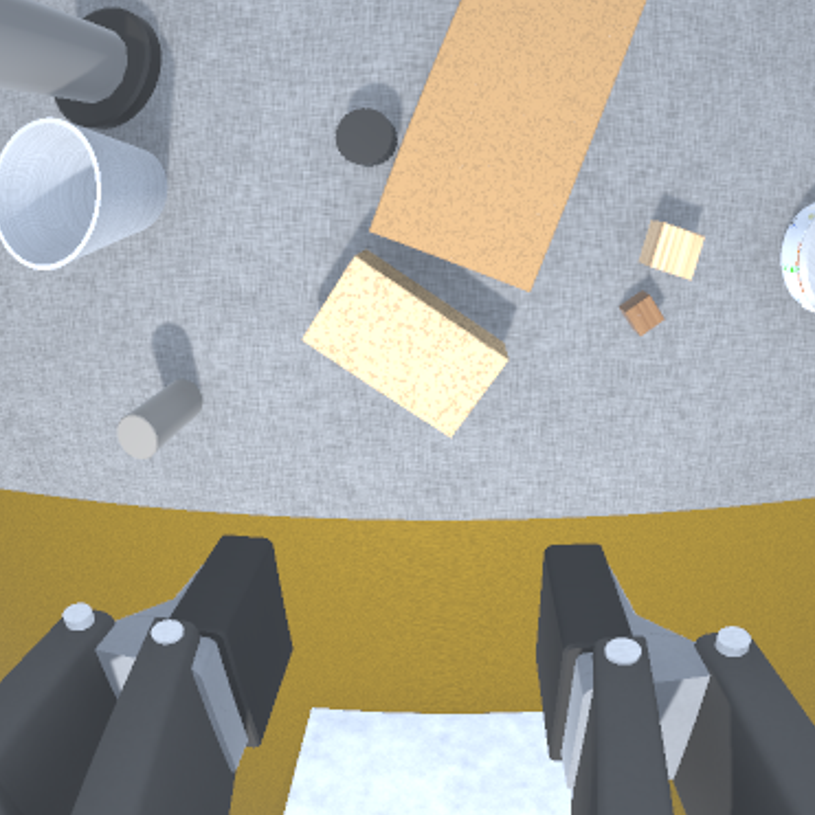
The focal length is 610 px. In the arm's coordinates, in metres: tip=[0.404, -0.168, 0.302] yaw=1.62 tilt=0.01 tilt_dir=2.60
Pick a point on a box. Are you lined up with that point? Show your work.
Box: pixel (407, 343)
Spot straight below the gripper: (450, 296)
Error right in the image ≈ -0.024 m
Error up in the image ≈ -0.022 m
Image right, in the arm's axes = (cos(yaw), sin(yaw)) = (cos(1.62), sin(1.62)) = (-0.049, 0.999)
Image up, in the arm's axes = (-sin(yaw), cos(yaw)) = (-0.999, -0.049)
Move = error right × image right + error up × image up = -0.024 × (-0.049, 0.999) + (-0.022) × (-0.999, -0.049) = (0.023, -0.023) m
Goal = tip + move = (0.404, -0.168) + (0.023, -0.023) = (0.427, -0.191) m
Distance to move = √(0.023² + (-0.023)²) = 0.033 m
Lined up (within 0.02 m)? 0.033 ≥ 0.02, so no
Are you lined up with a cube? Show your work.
Cube: pixel (642, 313)
Spot straight below the gripper: (450, 296)
Error right in the image ≈ 0.127 m
Error up in the image ≈ -0.006 m
Image right, in the arm's axes = (cos(yaw), sin(yaw)) = (cos(1.62), sin(1.62)) = (-0.049, 0.999)
Image up, in the arm's axes = (-sin(yaw), cos(yaw)) = (-0.999, -0.049)
Move = error right × image right + error up × image up = 0.127 × (-0.049, 0.999) + (-0.006) × (-0.999, -0.049) = (0.000, 0.127) m
Goal = tip + move = (0.404, -0.168) + (0.000, 0.127) = (0.404, -0.041) m
Distance to move = √(0.000² + 0.127²) = 0.127 m
Lined up (within 0.02 m)? 0.127 ≥ 0.02, so no
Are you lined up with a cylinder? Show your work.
Cylinder: pixel (159, 418)
Spot straight below the gripper: (450, 296)
Error right in the image ≈ -0.189 m
Error up in the image ≈ -0.067 m
Image right, in the arm's axes = (cos(yaw), sin(yaw)) = (cos(1.62), sin(1.62)) = (-0.049, 0.999)
Image up, in the arm's axes = (-sin(yaw), cos(yaw)) = (-0.999, -0.049)
Move = error right × image right + error up × image up = -0.189 × (-0.049, 0.999) + (-0.067) × (-0.999, -0.049) = (0.076, -0.186) m
Goal = tip + move = (0.404, -0.168) + (0.076, -0.186) = (0.480, -0.354) m
Distance to move = √(0.076² + (-0.186)²) = 0.201 m
Lined up (within 0.02 m)? 0.201 ≥ 0.02, so no
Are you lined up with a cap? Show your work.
Cap: pixel (365, 137)
Spot straight below the gripper: (450, 296)
Error right in the image ≈ -0.051 m
Error up in the image ≈ 0.104 m
Image right, in the arm's axes = (cos(yaw), sin(yaw)) = (cos(1.62), sin(1.62)) = (-0.049, 0.999)
Image up, in the arm's axes = (-sin(yaw), cos(yaw)) = (-0.999, -0.049)
Move = error right × image right + error up × image up = -0.051 × (-0.049, 0.999) + 0.104 × (-0.999, -0.049) = (-0.101, -0.056) m
Goal = tip + move = (0.404, -0.168) + (-0.101, -0.056) = (0.303, -0.224) m
Distance to move = √((-0.101)² + (-0.056)²) = 0.115 m
Lined up (within 0.02 m)? 0.115 ≥ 0.02, so no
